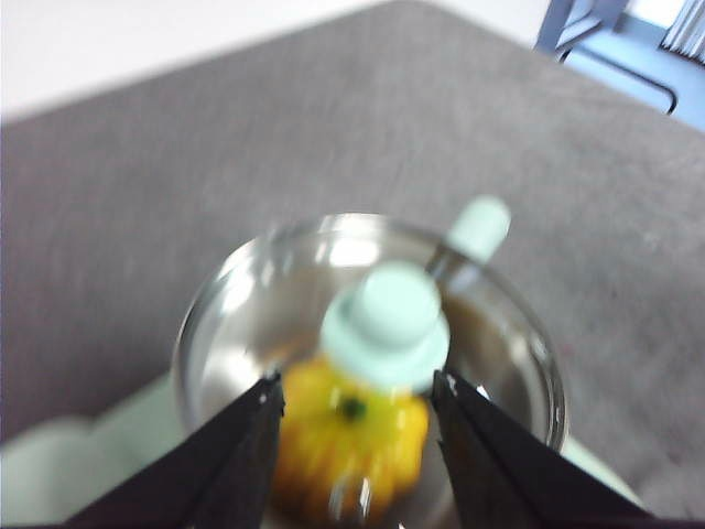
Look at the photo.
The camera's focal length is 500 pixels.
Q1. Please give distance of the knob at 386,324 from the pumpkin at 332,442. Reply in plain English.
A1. It comes to 6.5 centimetres.

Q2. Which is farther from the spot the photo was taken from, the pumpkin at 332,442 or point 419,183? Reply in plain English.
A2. Probably point 419,183.

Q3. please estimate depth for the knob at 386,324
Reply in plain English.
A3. Close to 17.0 centimetres.

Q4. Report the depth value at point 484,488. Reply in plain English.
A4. I'd say 9.8 centimetres.

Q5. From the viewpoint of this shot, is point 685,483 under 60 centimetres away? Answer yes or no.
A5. Yes.

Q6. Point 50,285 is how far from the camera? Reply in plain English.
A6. Around 37.0 centimetres.

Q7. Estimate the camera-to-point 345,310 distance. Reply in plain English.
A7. I'd say 18.9 centimetres.

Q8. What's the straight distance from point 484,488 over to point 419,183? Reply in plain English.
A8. They're about 42.9 centimetres apart.

